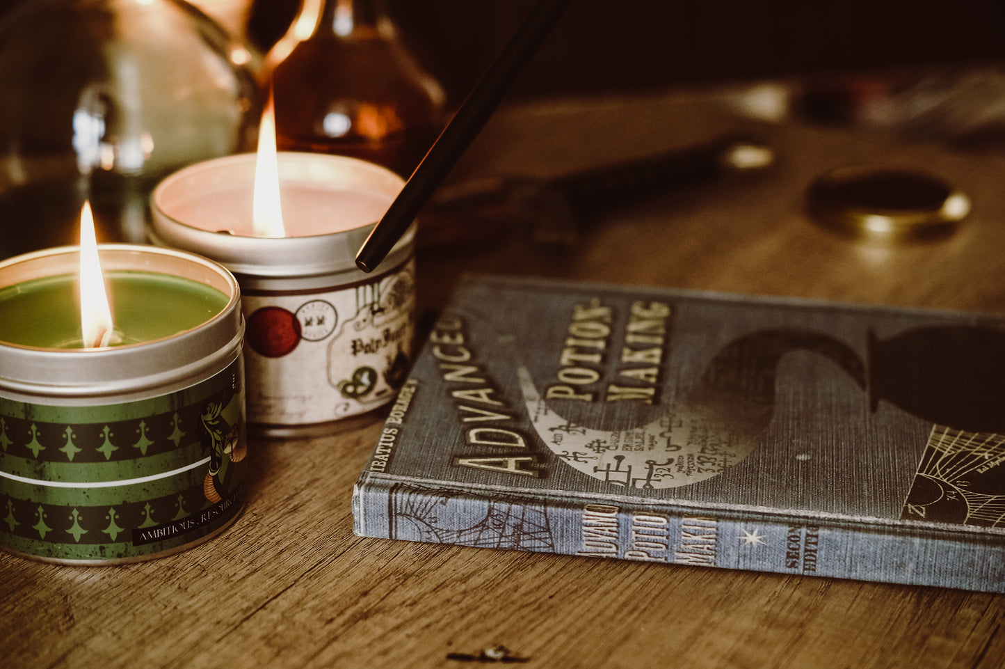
So how long's the candle tin rim located at (x=277, y=248)? Answer in inches. Roughly is fine. 3 in
How long is the lit candle in tin located at (x=302, y=276)? Answer in inches. Roughly is fine. 3 in
What depth would a depth sensor at the camera report for the candle flame located at (x=92, y=287)? Answer in inches. Roughly is fine. 16 in
